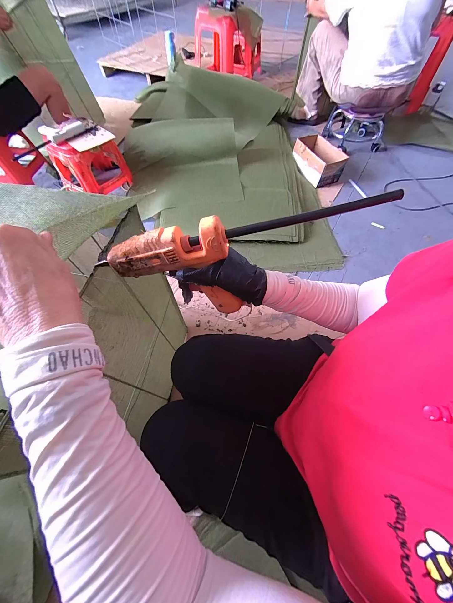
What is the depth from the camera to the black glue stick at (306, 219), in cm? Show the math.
Edge pixels: (189, 244), (403, 194)
Physical size across the line of sight ≈ 26.0 cm
Size in the image = √((403 − 189)² + (244 − 194)²) = 220 px
Focal length ≈ 220 px
Depth = focal length × physical size / size in the image = 220 × 26.0 / 220 = 26.0 cm
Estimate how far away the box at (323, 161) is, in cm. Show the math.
Edge pixels: (294, 145), (340, 176)
Physical size across the line of sight ≈ 33.0 cm
Size in the image = √((340 − 294)² + (176 − 145)²) = 55 px
Depth = focal length × physical size / size in the image = 220 × 33.0 / 55 = 132.0 cm
